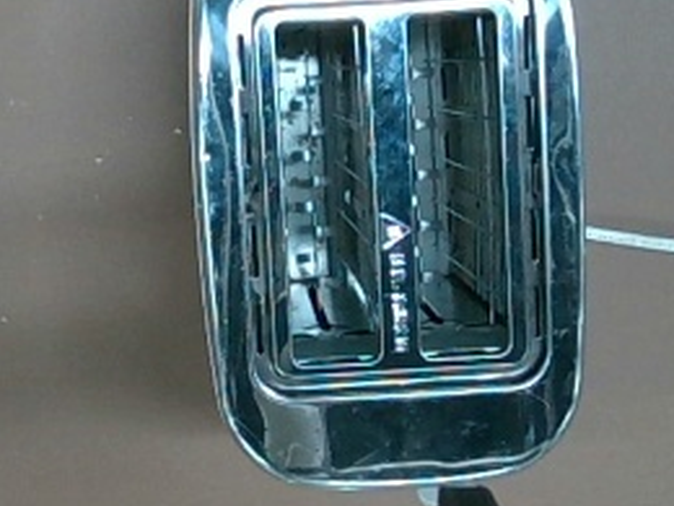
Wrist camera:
distance from camera to point x=203, y=79:
38.6 cm
viewer distance to point x=672, y=364:
61.9 cm
straight-line distance point x=672, y=364 to point x=14, y=188:
39.5 cm
viewer distance to point x=14, y=188:
56.1 cm
additional distance point x=3, y=325 beyond point x=416, y=439:
15.4 cm
est. distance point x=3, y=325 to point x=195, y=457:
13.7 cm
point x=416, y=439 distance from point x=203, y=79:
16.8 cm
